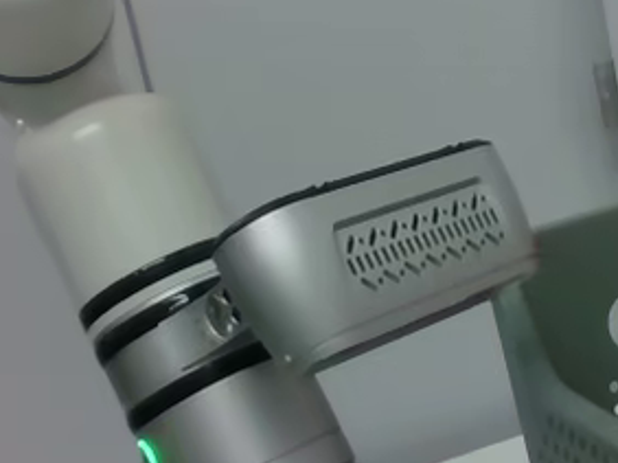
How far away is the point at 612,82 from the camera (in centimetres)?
85.3

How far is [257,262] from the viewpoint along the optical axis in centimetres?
40.6

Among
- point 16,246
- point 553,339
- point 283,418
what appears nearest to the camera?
point 283,418

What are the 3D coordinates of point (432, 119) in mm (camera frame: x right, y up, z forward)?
(79, 71, 841)

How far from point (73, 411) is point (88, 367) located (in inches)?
1.12

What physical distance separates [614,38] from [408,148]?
150mm

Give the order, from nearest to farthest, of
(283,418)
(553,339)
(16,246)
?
(283,418) → (553,339) → (16,246)

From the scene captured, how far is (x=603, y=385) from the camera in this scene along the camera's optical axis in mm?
566

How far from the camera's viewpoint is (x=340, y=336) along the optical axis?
0.397m

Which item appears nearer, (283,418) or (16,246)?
(283,418)

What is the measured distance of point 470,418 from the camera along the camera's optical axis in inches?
34.89

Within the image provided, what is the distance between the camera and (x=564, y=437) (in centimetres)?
45.3

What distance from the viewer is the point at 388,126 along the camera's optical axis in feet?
2.743

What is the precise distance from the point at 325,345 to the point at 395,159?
0.454 metres

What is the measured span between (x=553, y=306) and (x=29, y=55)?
233 millimetres

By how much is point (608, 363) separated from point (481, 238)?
0.530 ft

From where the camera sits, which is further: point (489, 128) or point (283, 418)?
point (489, 128)

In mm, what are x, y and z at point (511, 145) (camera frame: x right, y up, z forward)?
(132, 56, 856)

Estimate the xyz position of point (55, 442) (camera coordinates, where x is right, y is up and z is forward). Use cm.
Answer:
(-15.2, -12.7, 82.4)

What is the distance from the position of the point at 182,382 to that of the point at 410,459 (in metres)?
0.458

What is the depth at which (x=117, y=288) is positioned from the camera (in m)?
0.470

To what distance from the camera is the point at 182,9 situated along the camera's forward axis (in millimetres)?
795

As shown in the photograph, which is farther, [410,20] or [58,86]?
[410,20]
